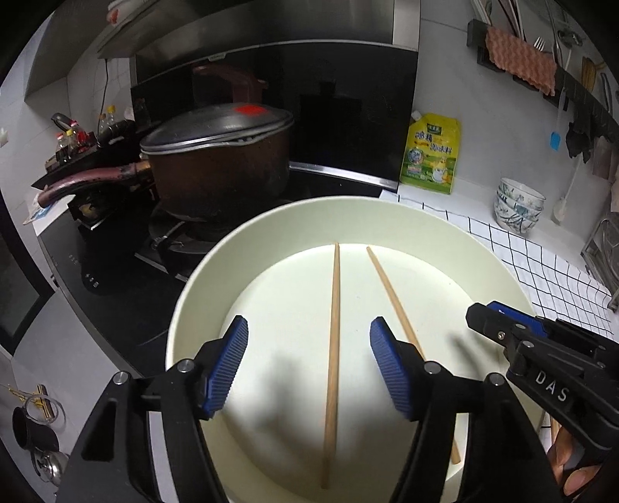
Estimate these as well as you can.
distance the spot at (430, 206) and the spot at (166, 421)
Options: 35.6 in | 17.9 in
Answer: 17.9 in
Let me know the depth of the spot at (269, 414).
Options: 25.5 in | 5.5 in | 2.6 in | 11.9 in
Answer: 5.5 in
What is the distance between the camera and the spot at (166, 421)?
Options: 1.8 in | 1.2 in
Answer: 1.8 in
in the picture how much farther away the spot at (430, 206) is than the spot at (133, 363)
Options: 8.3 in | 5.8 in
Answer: 8.3 in
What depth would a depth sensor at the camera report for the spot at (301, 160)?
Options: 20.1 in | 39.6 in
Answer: 20.1 in
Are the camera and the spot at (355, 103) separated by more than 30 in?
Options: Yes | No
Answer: No
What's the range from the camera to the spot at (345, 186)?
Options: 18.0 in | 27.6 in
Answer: 18.0 in
